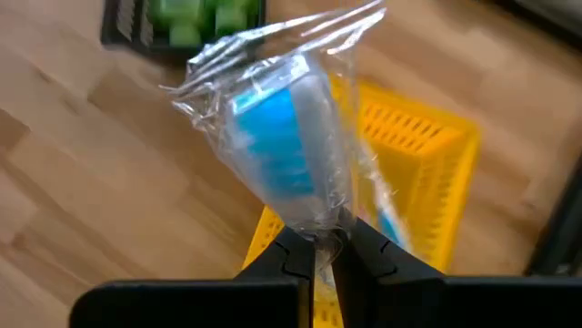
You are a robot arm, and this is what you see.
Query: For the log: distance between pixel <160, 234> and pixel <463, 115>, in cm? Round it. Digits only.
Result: 27
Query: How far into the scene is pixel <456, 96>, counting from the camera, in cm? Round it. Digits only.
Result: 25
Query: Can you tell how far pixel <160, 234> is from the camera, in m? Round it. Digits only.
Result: 0.23
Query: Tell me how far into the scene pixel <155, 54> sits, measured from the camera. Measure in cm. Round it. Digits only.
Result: 21
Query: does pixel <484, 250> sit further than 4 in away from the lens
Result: yes
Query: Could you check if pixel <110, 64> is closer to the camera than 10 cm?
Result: no
